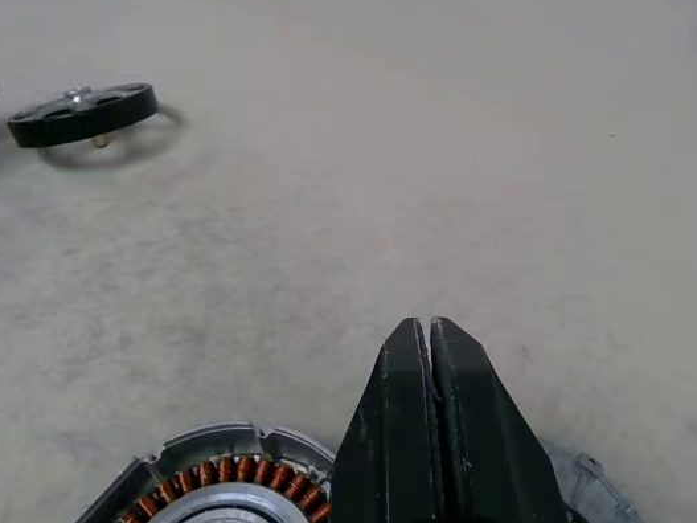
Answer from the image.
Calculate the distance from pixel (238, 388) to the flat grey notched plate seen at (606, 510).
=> around 12.8 cm
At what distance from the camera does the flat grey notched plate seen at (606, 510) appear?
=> around 14.5 cm
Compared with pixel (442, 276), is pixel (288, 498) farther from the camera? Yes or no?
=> no
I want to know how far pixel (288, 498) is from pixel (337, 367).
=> around 6.2 cm
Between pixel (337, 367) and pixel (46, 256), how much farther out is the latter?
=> around 5.4 cm
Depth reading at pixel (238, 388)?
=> around 19.7 cm
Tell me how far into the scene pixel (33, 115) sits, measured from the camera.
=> around 30.6 cm
